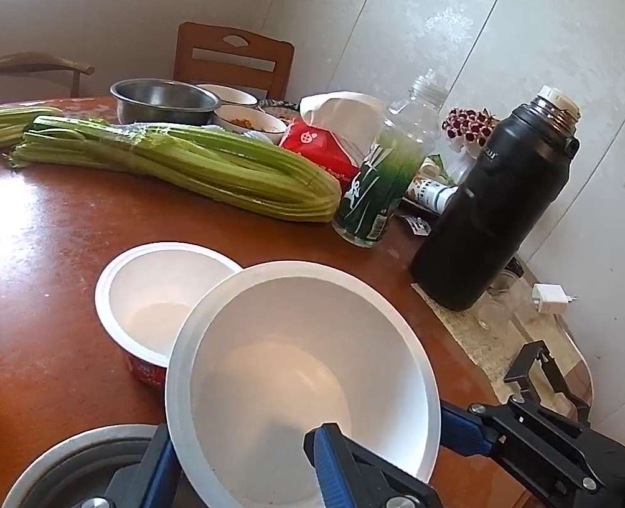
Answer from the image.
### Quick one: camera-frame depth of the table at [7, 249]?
Estimated at 10.1 in.

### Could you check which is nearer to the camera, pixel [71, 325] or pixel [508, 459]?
It looks like pixel [508, 459] is nearer.

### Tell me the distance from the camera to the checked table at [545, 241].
I can't spot any checked table.

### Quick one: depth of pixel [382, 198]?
It's 17.3 in away.

